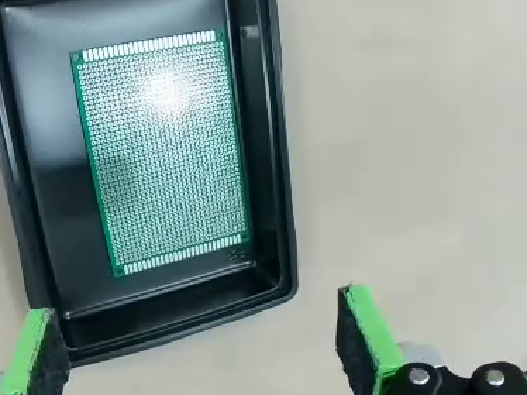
Let's figure out how wide the green board at pixel <154, 96> is.
a) 4.2 cm
b) 7.8 cm
b
What's the span of the green board at pixel <154, 96> along its longest direction?
a) 5.9 cm
b) 11.7 cm
b
Range to the green board at pixel <154, 96>?
a) 69.2 cm
b) 15.0 cm
c) 41.6 cm
d) 25.0 cm
d
